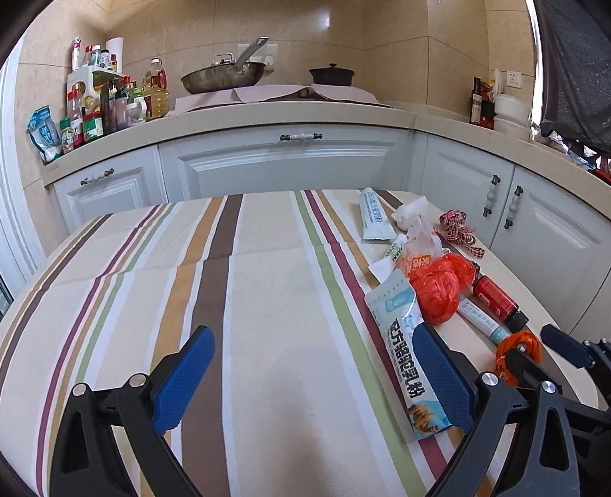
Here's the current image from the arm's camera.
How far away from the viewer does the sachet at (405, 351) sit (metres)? 0.146 m or so.
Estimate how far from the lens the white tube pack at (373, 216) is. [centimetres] Its depth is about 33.1 cm.
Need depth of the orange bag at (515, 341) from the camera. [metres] That's 0.126 m.
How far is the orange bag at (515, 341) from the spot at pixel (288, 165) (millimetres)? 668 mm or so.
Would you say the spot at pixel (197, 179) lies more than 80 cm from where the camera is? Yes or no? no
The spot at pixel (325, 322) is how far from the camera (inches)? The spot at pixel (325, 322) sits about 7.7 in away.
